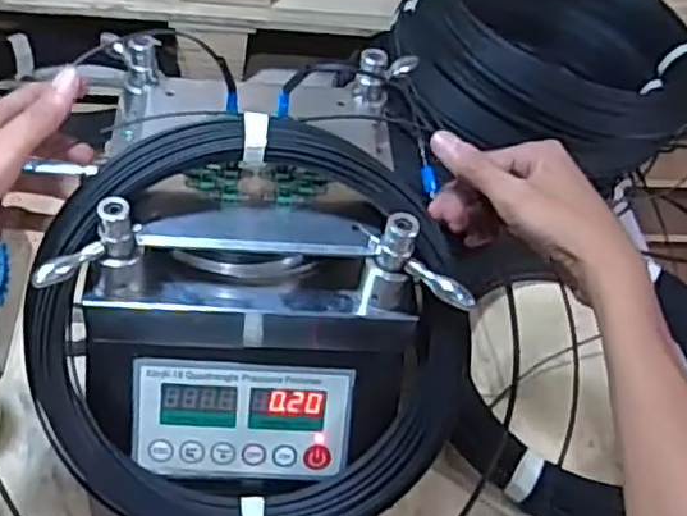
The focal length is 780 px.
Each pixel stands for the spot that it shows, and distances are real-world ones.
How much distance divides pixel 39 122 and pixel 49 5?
644 mm

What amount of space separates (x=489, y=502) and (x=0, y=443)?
0.429m

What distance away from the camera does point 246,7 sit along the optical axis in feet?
3.381

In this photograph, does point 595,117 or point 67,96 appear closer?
point 67,96

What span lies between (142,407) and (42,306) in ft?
0.357

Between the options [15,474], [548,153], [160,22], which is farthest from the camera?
[160,22]

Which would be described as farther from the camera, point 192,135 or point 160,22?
point 160,22

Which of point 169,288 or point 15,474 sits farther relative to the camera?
point 15,474

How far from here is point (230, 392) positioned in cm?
54.2

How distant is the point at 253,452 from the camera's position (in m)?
0.555

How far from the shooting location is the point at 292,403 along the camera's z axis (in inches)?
21.73

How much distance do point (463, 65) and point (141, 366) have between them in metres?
0.459

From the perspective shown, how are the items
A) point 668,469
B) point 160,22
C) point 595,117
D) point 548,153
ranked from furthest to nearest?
1. point 160,22
2. point 595,117
3. point 548,153
4. point 668,469

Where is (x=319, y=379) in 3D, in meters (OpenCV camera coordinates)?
(-0.018, 0.085, 0.553)

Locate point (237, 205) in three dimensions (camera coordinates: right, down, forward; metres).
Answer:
(-0.071, -0.035, 0.515)

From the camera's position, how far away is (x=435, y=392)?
53.3 centimetres

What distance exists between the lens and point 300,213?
523mm

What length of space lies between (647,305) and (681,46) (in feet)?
1.793

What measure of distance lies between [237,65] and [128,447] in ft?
2.230

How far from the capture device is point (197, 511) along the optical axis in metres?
0.525

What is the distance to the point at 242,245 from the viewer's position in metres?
0.496

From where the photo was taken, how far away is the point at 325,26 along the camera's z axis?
105.7 centimetres

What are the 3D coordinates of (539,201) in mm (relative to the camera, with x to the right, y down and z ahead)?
(120, -35, 506)
